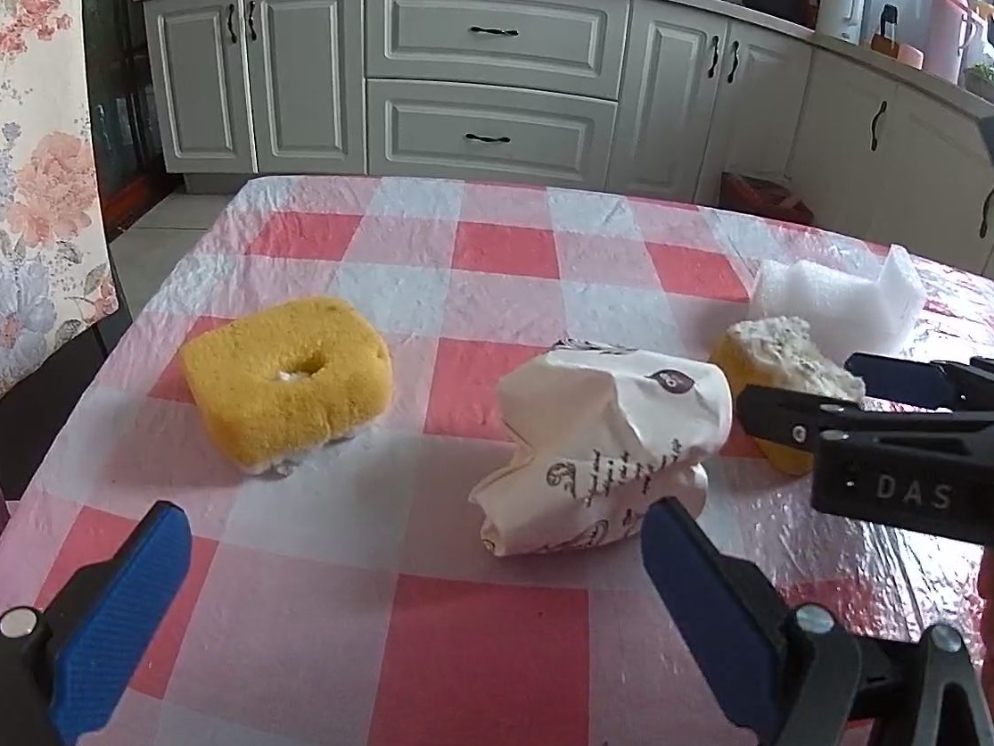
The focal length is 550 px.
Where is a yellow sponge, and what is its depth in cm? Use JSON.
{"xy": [287, 379], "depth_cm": 17.4}
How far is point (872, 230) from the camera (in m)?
0.94
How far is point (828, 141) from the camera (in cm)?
110.5
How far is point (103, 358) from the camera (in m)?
0.60
